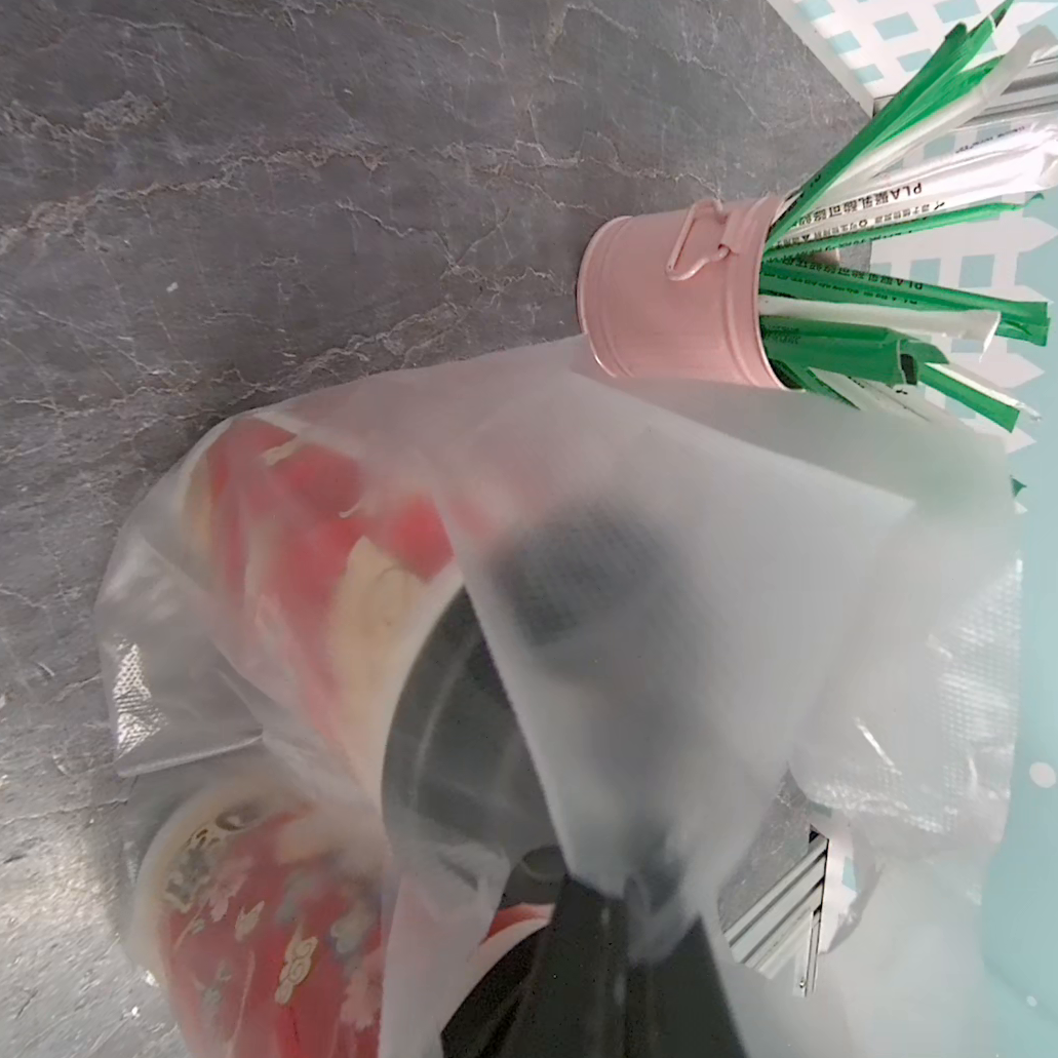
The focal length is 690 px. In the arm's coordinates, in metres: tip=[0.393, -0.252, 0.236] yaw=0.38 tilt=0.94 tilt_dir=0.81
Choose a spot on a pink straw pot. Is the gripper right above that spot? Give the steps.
Pink straw pot: at (670, 266)
Where the gripper would land: (119, 578)
Error right in the image ≈ 0.220 m
Error up in the image ≈ 0.111 m
Image right, in the arm's axes = (cos(yaw), sin(yaw)) = (cos(0.38), sin(0.38)) = (0.929, 0.371)
Image up, in the arm's axes = (-sin(yaw), cos(yaw)) = (-0.371, 0.929)
Move = error right × image right + error up × image up = 0.220 × (0.929, 0.371) + 0.111 × (-0.371, 0.929) = (0.163, 0.185) m
Goal = tip + move = (0.393, -0.252) + (0.163, 0.185) = (0.556, -0.067) m
Distance to move = √(0.163² + 0.185²) = 0.247 m
Lined up (within 0.02 m)? 0.247 ≥ 0.02, so no
